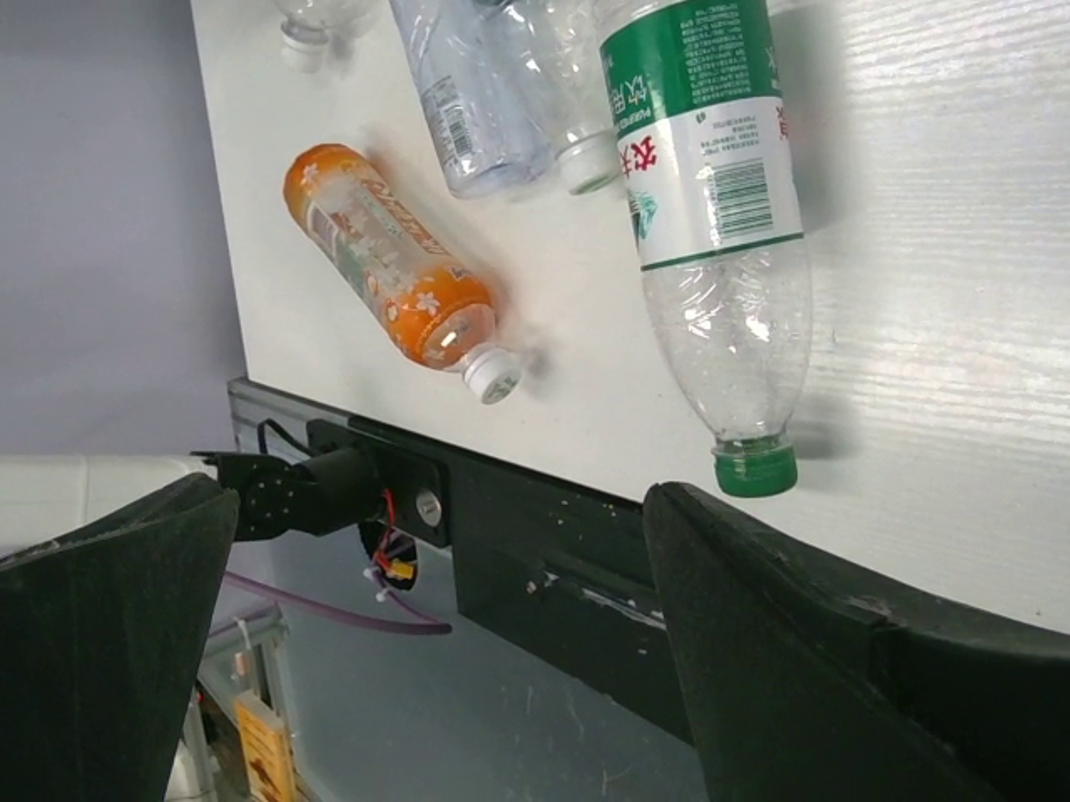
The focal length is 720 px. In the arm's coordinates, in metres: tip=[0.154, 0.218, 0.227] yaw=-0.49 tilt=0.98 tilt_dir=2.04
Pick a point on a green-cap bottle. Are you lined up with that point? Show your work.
Green-cap bottle: at (709, 218)
Going straight down, the gripper lands at: (880, 314)
Offset right in the image ≈ -0.044 m
Offset up in the image ≈ 0.036 m
Image right, in the arm's axes = (cos(yaw), sin(yaw)) = (cos(-0.49), sin(-0.49)) = (0.882, -0.471)
Image up, in the arm's axes = (-sin(yaw), cos(yaw)) = (0.471, 0.882)
Move = offset right × image right + offset up × image up = -0.044 × (0.882, -0.471) + 0.036 × (0.471, 0.882) = (-0.022, 0.052) m
Goal = tip + move = (0.154, 0.218) + (-0.022, 0.052) = (0.132, 0.270) m
Distance to move = √((-0.022)² + 0.052²) = 0.056 m
Lined up (within 0.02 m)? 0.056 ≥ 0.02, so no
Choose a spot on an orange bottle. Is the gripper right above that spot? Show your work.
Orange bottle: at (393, 269)
Going straight down, the gripper lands at: (880, 314)
Offset right in the image ≈ -0.249 m
Offset up in the image ≈ -0.017 m (measured in the arm's xy plane; from this camera angle, the point appears above the landing spot)
Image right, in the arm's axes = (cos(yaw), sin(yaw)) = (cos(-0.49), sin(-0.49)) = (0.882, -0.471)
Image up, in the arm's axes = (-sin(yaw), cos(yaw)) = (0.471, 0.882)
Move = offset right × image right + offset up × image up = -0.249 × (0.882, -0.471) + (-0.017) × (0.471, 0.882) = (-0.228, 0.102) m
Goal = tip + move = (0.154, 0.218) + (-0.228, 0.102) = (-0.074, 0.320) m
Distance to move = √((-0.228)² + 0.102²) = 0.250 m
Lined up (within 0.02 m)? 0.250 ≥ 0.02, so no
